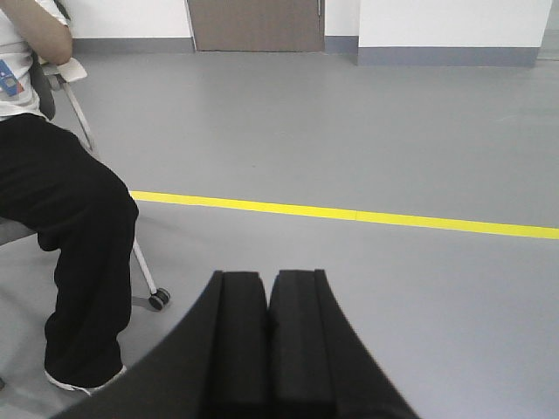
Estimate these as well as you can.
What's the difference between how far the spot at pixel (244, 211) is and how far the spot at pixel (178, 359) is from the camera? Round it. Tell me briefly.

Looks like 1.49 metres.

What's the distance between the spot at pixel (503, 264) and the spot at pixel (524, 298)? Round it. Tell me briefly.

Somewhere around 0.13 metres.

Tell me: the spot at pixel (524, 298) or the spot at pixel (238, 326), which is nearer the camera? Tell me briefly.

Closer: the spot at pixel (238, 326)

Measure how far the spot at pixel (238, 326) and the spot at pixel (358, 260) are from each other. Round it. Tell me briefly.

About 1.28 metres.

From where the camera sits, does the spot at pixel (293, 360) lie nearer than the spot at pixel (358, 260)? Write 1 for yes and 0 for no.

1

